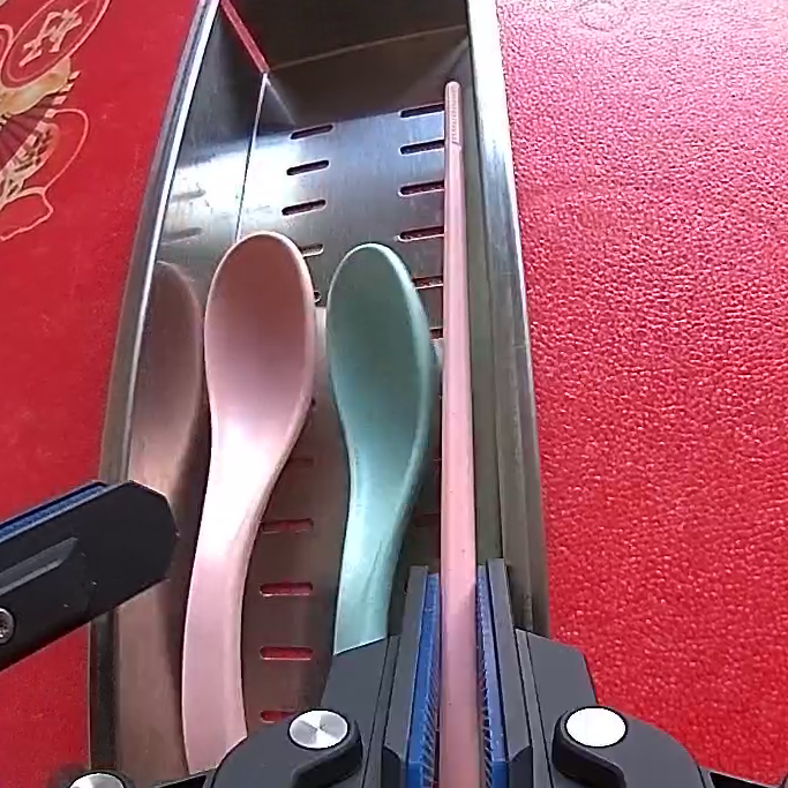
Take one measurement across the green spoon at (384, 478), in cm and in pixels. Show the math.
Actual size ≈ 8.3 cm
Edges: (379, 244), (387, 610)
Size in pixels = √((387 - 379)² + (610 - 244)²) = 366 px
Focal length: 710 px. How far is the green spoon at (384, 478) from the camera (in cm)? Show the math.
Distance = focal length · actual size / size in pixels = 710 · 8.3 / 366 = 16.1 cm
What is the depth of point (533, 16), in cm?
21.7
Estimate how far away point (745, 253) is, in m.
0.174
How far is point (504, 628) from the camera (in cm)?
9.9
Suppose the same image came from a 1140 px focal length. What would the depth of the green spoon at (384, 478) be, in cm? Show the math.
Distance = focal length · actual size / size in pixels = 1140 · 8.3 / 366 = 25.9 cm
